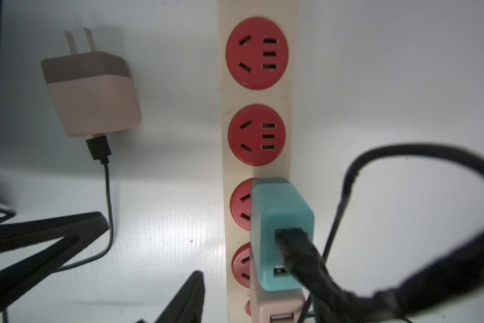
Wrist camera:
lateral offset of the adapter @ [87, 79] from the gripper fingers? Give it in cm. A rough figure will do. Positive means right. -10
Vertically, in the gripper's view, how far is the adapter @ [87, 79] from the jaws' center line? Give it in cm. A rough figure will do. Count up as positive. 7
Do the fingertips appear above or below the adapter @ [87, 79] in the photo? below
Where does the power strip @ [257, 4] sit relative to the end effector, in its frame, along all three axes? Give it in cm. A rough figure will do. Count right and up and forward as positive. 0, 11, 8
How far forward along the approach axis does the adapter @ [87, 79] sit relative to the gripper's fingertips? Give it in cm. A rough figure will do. 7
